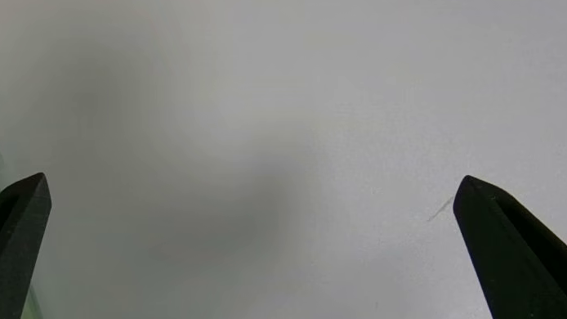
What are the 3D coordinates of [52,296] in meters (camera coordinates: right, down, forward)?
(-0.115, 0.068, 0.245)

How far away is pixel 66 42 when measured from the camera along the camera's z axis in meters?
0.260

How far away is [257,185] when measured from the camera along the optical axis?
0.825ft

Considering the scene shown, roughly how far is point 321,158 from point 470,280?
0.086 metres

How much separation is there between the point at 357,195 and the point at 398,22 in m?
0.081

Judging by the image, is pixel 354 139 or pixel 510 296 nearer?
pixel 510 296

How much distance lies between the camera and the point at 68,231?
24.9cm

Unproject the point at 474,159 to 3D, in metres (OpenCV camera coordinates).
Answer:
(0.084, 0.001, 0.253)

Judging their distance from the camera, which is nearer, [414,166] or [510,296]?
[510,296]

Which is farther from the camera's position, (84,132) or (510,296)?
(84,132)

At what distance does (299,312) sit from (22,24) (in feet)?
0.653

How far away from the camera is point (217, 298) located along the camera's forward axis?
24.5 centimetres

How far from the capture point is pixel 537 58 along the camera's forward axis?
25.8cm

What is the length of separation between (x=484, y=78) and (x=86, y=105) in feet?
0.610

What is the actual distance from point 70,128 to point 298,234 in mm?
124

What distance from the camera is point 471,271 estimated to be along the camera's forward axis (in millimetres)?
247

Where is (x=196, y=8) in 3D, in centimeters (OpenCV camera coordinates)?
(-4.3, -7.3, 26.2)

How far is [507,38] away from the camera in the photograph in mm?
259

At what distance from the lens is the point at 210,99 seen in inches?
10.10

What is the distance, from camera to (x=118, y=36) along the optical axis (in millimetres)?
260

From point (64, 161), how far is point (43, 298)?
6.9cm
